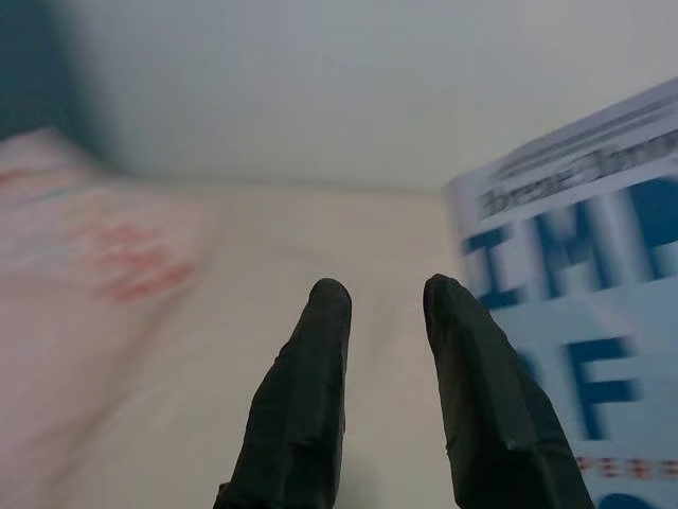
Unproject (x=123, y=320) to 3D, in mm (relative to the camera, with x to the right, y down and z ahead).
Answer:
(-296, 90, 586)

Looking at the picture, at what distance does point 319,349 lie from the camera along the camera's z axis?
7.6 centimetres

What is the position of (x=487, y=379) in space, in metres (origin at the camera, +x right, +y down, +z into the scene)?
(0.023, 0.019, 0.067)

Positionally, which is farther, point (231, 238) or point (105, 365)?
point (231, 238)

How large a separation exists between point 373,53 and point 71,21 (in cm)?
63.0

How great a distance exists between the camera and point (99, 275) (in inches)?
23.15

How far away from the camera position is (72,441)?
1.543 feet

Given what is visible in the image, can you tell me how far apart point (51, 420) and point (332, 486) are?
1.673 feet

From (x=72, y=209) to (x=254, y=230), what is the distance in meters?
0.332

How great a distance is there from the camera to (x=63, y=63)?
2.874ft

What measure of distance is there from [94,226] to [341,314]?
2.214 feet

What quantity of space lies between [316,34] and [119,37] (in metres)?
0.417

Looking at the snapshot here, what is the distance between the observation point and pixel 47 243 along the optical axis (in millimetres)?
567

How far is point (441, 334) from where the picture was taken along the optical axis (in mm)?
81

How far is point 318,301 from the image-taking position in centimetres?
9.0

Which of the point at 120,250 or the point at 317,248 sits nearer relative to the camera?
the point at 120,250

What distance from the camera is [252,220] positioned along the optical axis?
915 mm

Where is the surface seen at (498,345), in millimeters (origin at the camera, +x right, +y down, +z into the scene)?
(27, 15, 74)

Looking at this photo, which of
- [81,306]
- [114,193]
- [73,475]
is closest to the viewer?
[73,475]

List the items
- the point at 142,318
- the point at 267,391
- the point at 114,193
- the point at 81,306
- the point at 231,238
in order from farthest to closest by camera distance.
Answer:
the point at 231,238 > the point at 114,193 > the point at 142,318 > the point at 81,306 > the point at 267,391

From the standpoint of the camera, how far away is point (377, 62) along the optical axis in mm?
907

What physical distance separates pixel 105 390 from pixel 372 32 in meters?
0.794
